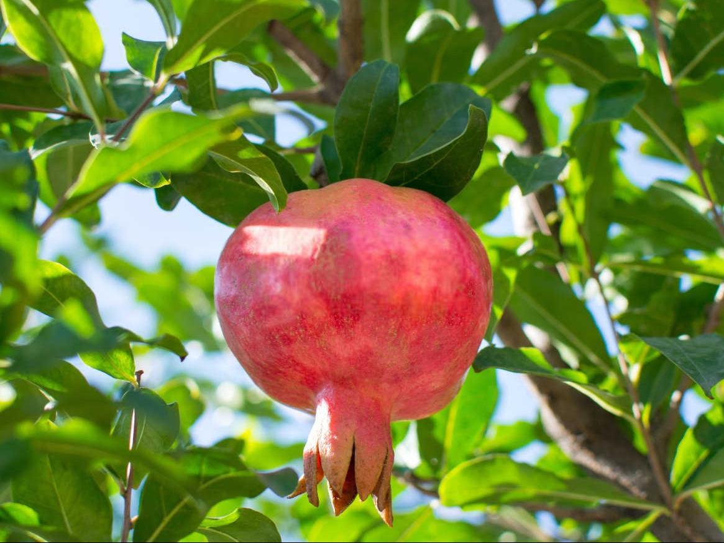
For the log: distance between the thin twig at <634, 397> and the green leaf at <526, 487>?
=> 6.8 centimetres
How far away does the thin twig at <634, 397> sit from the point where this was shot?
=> 58.3 centimetres
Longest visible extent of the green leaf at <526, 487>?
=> 9.1 centimetres
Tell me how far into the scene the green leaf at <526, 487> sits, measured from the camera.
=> 55.3 centimetres
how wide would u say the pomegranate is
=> 8.6 centimetres
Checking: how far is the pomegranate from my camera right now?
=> 41.9 centimetres
